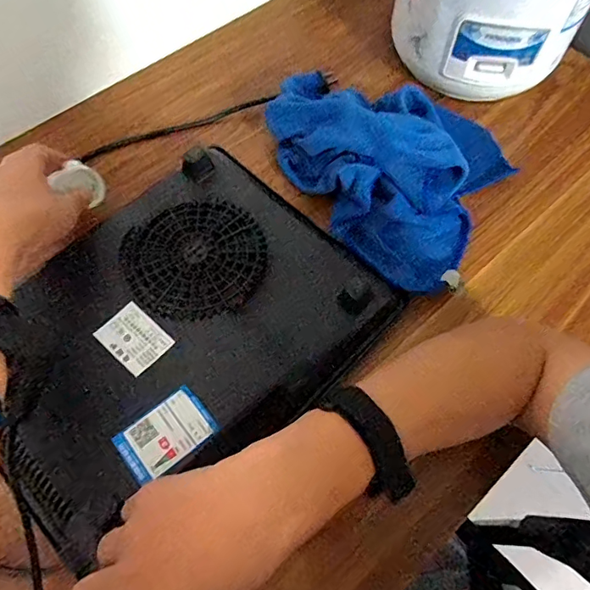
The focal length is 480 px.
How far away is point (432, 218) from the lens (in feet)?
1.54

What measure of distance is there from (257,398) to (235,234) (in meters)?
0.15

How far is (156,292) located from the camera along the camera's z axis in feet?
1.34

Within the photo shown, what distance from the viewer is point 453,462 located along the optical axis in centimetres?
41.1

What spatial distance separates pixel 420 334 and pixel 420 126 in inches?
8.11

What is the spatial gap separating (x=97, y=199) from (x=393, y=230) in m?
0.29

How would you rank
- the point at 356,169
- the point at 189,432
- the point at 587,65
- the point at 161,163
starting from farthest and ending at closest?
1. the point at 587,65
2. the point at 161,163
3. the point at 356,169
4. the point at 189,432

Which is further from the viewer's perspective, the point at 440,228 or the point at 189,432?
the point at 440,228

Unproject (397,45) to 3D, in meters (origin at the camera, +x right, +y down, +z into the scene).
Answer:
(0.127, -0.309, 0.598)

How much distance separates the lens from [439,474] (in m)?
0.42

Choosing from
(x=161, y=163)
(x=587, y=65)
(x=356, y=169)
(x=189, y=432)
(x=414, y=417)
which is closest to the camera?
(x=189, y=432)

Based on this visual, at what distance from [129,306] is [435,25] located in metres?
0.43

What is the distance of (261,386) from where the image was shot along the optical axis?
396mm

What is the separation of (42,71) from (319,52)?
1.072 feet

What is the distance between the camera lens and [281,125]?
1.641ft

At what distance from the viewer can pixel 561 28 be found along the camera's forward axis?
1.623ft

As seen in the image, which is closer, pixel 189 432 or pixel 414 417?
pixel 189 432

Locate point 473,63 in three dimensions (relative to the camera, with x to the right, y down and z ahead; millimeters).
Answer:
(196, -254, 528)

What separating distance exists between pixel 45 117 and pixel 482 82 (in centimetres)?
51.3

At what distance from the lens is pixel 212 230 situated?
43.7 centimetres

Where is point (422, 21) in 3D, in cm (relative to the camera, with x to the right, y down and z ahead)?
(14.0, -30.0, 52.9)

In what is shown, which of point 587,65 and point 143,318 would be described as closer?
point 143,318

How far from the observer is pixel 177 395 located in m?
0.37
